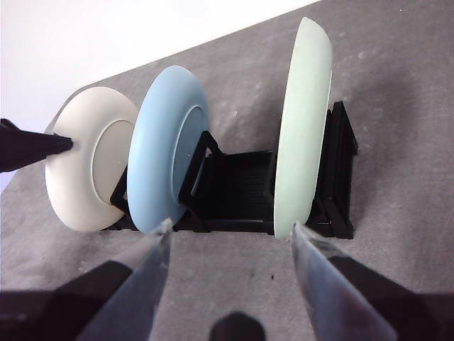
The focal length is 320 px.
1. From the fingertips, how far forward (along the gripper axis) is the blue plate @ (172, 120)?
~18.9 centimetres.
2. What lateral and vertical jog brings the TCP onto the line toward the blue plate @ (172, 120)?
Left by 5.7 centimetres, then up by 0.5 centimetres.
